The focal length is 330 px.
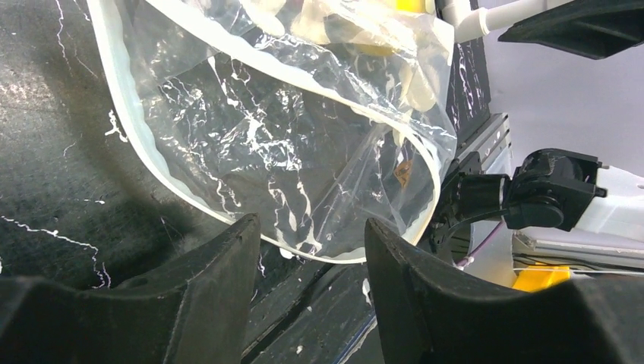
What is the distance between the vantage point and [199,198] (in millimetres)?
188

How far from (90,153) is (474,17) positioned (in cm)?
44.2

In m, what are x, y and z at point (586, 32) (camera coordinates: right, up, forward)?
(0.174, 0.098, 0.209)

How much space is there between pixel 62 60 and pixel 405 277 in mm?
167

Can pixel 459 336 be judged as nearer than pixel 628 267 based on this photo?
Yes

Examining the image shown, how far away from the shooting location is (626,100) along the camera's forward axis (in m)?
0.525

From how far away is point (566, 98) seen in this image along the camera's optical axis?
574mm

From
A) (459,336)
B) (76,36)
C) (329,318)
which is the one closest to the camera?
(459,336)

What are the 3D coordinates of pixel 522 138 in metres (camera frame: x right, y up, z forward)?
(0.410, 0.093, 0.646)

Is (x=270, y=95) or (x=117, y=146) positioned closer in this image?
(x=117, y=146)

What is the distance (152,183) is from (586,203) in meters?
0.402

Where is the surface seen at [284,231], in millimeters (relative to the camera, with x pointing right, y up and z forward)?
(-23, -33, 235)

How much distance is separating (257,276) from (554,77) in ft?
2.060

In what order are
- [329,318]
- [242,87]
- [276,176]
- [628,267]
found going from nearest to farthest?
[242,87] → [276,176] → [329,318] → [628,267]

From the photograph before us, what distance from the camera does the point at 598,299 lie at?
0.107ft

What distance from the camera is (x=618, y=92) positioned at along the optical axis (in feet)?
1.728

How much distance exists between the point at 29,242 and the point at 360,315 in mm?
252

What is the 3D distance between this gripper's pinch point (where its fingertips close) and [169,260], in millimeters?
84

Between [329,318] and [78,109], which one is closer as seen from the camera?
[78,109]

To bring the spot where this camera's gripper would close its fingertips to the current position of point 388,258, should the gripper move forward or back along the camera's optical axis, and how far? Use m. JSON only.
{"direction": "back", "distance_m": 0.050}

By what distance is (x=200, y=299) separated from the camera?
0.074 m

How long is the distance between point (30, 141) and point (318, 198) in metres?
0.177

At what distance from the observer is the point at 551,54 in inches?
21.88

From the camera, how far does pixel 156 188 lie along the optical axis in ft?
0.562

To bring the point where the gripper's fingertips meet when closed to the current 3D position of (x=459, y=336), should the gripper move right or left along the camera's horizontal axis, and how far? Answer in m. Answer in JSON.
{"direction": "right", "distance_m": 0.026}

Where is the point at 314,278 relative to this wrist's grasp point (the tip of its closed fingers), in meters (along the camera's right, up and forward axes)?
(0.001, -0.057, 0.112)

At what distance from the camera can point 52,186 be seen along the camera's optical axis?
0.459ft
